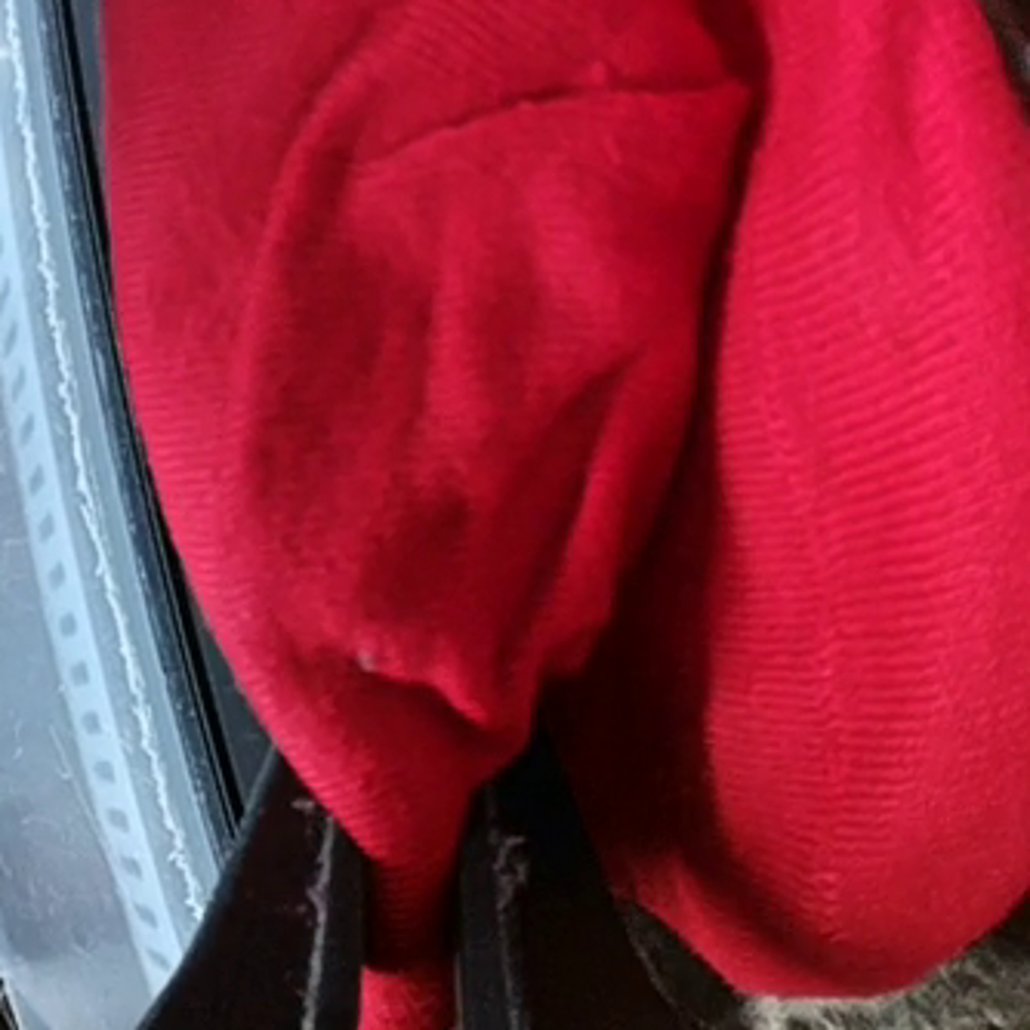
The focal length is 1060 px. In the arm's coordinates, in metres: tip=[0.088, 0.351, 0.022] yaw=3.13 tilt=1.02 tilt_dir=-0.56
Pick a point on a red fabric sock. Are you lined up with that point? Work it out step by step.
Red fabric sock: at (599, 306)
Spot straight below the gripper: (557, 689)
Error right in the picture ≈ 0.020 m
Error up in the picture ≈ 0.035 m
Picture right, in the arm's axes = (cos(yaw), sin(yaw)) = (cos(3.13), sin(3.13)) = (-1.000, 0.012)
Picture up, in the arm's axes = (-sin(yaw), cos(yaw)) = (-0.012, -1.000)
Move = error right × picture right + error up × picture up = 0.020 × (-1.000, 0.012) + 0.035 × (-0.012, -1.000) = (-0.020, -0.035) m
New position = tip + move = (0.088, 0.351) + (-0.020, -0.035) = (0.068, 0.316) m
Length of the move = √((-0.020)² + (-0.035)²) = 0.040 m
Lined up (within 0.02 m)? 0.040 ≥ 0.02, so no
